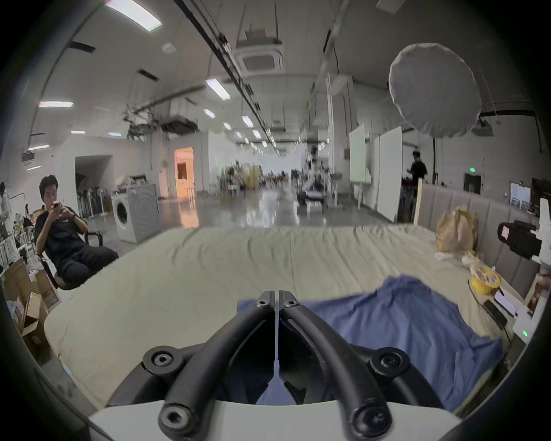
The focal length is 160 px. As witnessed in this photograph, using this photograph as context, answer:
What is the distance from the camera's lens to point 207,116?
20.181 feet

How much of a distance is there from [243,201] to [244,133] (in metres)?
3.945

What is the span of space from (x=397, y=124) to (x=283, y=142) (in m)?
5.911

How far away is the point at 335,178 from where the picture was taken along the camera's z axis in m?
3.933

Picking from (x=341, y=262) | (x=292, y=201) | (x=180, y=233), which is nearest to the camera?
(x=341, y=262)

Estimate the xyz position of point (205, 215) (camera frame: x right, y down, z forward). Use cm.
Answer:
(-167.6, -13.3, 366.4)

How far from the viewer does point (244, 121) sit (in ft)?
21.702

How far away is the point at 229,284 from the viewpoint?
19.82 inches

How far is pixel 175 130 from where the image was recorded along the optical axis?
17.704 feet

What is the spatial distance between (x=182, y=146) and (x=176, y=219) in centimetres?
468.2

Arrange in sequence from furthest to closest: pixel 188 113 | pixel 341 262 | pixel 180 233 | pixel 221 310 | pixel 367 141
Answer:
1. pixel 188 113
2. pixel 367 141
3. pixel 180 233
4. pixel 341 262
5. pixel 221 310

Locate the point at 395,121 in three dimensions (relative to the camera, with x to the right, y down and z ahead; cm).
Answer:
(578.1, -483.0, 553.9)

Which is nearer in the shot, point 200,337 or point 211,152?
point 200,337

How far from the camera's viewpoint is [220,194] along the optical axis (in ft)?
21.000

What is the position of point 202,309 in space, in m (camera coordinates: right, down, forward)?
(-0.204, 0.248, 0.385)

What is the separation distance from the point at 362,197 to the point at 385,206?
4.599 ft

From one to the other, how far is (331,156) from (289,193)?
6.971 feet

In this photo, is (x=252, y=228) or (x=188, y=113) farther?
(x=188, y=113)

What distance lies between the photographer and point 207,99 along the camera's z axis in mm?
5315

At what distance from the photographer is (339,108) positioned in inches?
193.50

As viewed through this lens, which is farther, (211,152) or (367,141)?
(211,152)

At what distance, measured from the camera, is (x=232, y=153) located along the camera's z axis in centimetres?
717.8

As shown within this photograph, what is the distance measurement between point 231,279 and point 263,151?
7.423 m
